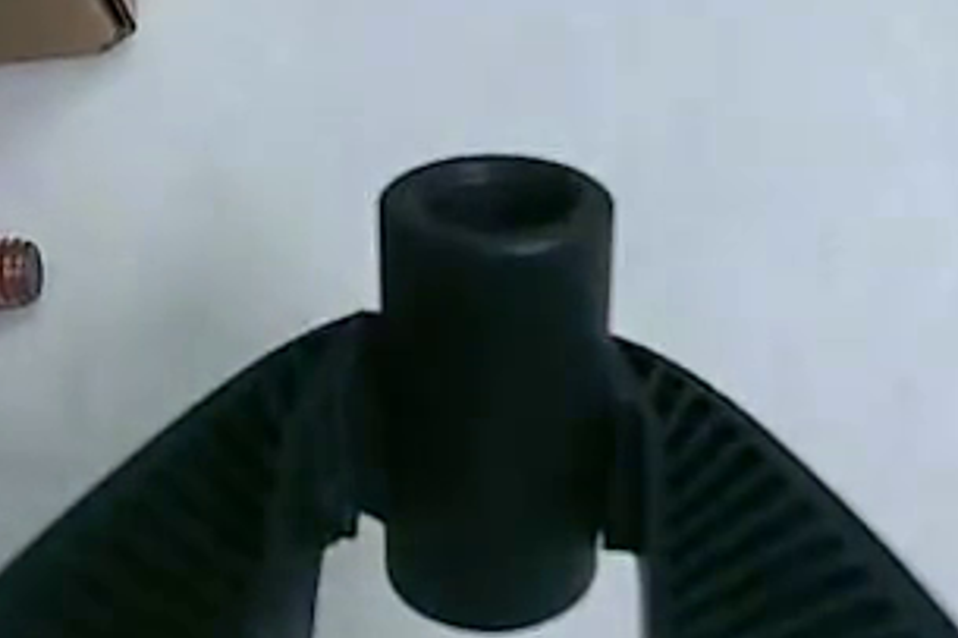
Operator: What's the camera's distance to the upright black sleeve?
A) 6.6 inches B) 2.0 inches C) 3.0 inches D) 4.5 inches
Robot: D
Operator: Measure longest side of the upright black sleeve.
A) 3.0 inches B) 1.6 inches C) 5.7 inches
Robot: B
Operator: For my lab report, what is the width of the upright black sleeve?
A) 1.5 inches B) 0.9 inches C) 2.7 inches
Robot: B
